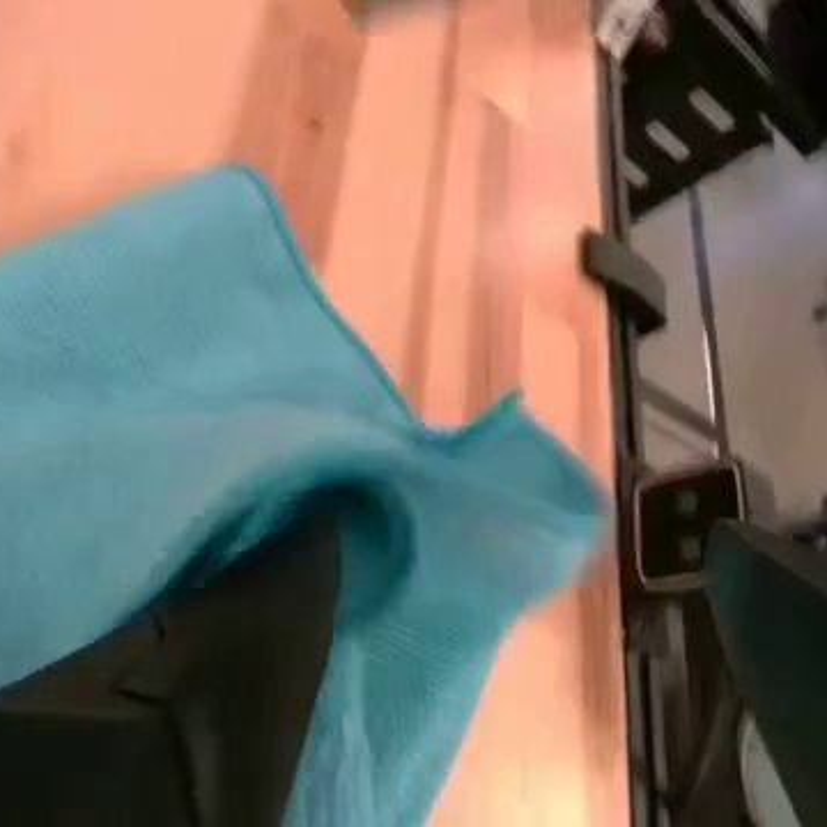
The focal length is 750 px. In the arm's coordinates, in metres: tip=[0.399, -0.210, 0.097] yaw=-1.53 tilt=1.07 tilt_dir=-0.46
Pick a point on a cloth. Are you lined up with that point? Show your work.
Cloth: pixel (26, 446)
Where the gripper would land if lowered vertically: (223, 668)
Error right in the image ~ -0.058 m
Error up in the image ~ 0.034 m
Image right, in the arm's axes = (cos(yaw), sin(yaw)) = (cos(-1.53), sin(-1.53)) = (0.041, -0.999)
Image up, in the arm's axes = (-sin(yaw), cos(yaw)) = (0.999, 0.041)
Move = error right * image right + error up * image up = -0.058 * (0.041, -0.999) + 0.034 * (0.999, 0.041) = (0.032, 0.059) m
Goal = tip + move = (0.399, -0.210) + (0.032, 0.059) = (0.431, -0.151) m
Length of the move = sqrt(0.032**2 + 0.059**2) = 0.067 m
Lined up (within 0.02 m)? 0.067 >= 0.02, so no
